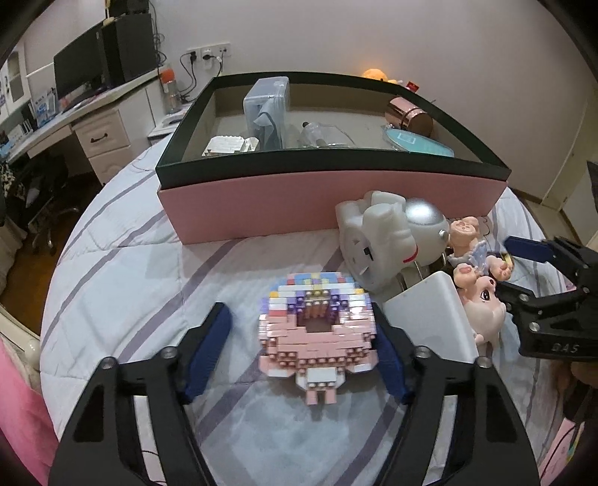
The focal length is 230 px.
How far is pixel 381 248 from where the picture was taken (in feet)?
0.330

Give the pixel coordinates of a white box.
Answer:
[430,318]

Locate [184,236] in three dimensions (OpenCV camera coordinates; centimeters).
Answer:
(-6.9, -0.6, 13.5)

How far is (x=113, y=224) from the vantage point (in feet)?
0.480

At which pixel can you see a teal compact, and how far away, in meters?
[417,142], 0.168 meters

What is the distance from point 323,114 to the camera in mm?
272

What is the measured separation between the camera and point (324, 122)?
0.255 meters

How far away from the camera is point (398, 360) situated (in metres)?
0.068

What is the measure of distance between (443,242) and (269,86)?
18.3cm

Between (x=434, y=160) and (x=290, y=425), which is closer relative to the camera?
(x=290, y=425)

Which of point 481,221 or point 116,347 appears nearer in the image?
point 116,347

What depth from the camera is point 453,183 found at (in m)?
0.134

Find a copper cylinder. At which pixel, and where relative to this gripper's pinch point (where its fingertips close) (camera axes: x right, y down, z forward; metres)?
[409,116], offset (0.141, -0.192, 0.090)

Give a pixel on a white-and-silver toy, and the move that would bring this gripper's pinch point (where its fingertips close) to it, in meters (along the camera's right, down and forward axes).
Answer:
(392, 239), offset (0.046, -0.038, -0.031)

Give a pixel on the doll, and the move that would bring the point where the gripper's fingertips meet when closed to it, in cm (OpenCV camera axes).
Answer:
(480, 295), offset (10.2, -0.8, -3.8)

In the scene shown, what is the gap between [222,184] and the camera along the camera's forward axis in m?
0.111

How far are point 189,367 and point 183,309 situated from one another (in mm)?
51

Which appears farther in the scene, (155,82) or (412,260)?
(155,82)

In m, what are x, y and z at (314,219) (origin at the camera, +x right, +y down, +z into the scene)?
(0.013, -0.017, 0.143)

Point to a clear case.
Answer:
[267,107]

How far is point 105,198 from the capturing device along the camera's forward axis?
0.167 meters

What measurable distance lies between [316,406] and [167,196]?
0.425ft

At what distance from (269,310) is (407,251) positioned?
0.069m
